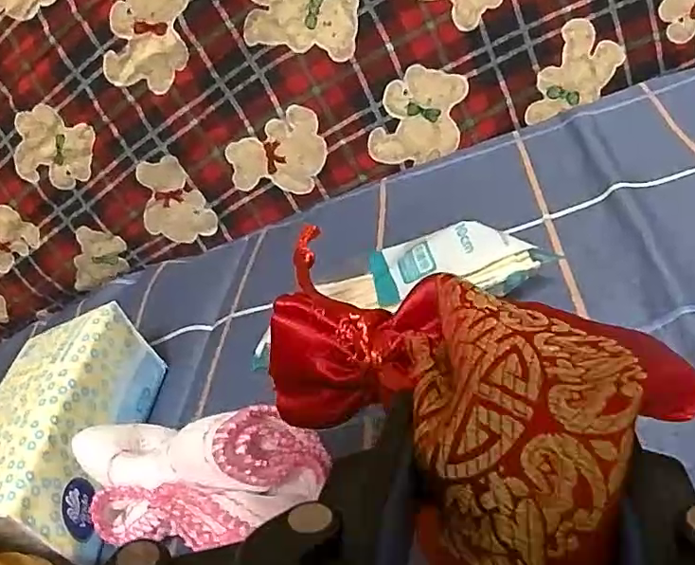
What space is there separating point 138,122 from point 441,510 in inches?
13.68

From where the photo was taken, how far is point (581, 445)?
0.087 m

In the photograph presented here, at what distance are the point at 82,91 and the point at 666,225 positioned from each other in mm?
362

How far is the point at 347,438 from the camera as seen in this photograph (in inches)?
8.71

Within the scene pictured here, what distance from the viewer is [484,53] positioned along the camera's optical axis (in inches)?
13.28

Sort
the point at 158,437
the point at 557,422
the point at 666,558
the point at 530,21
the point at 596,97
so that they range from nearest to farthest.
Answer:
the point at 666,558 → the point at 557,422 → the point at 158,437 → the point at 530,21 → the point at 596,97

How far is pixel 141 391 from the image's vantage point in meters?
0.294

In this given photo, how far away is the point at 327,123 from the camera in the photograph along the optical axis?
1.230 ft

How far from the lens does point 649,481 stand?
0.082 meters

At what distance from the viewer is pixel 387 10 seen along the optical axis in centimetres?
32.6

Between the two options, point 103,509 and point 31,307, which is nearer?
point 103,509

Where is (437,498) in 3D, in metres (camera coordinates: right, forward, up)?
(0.014, 0.097, -0.038)

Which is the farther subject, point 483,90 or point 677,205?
point 483,90

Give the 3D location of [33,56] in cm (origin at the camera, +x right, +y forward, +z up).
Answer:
(-22.3, 33.3, 14.3)

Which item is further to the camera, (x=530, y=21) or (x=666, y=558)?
(x=530, y=21)

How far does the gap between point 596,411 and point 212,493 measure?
0.124m

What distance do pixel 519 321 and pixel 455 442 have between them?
0.031 meters

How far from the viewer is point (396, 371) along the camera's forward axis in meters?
0.129

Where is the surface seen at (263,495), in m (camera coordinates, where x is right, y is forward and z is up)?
(-0.028, 0.172, -0.065)

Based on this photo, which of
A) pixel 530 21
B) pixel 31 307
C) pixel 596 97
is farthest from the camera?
pixel 31 307

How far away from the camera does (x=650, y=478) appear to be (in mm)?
82

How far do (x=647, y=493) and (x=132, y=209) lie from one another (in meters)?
0.404

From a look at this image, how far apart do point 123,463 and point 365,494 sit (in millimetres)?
145
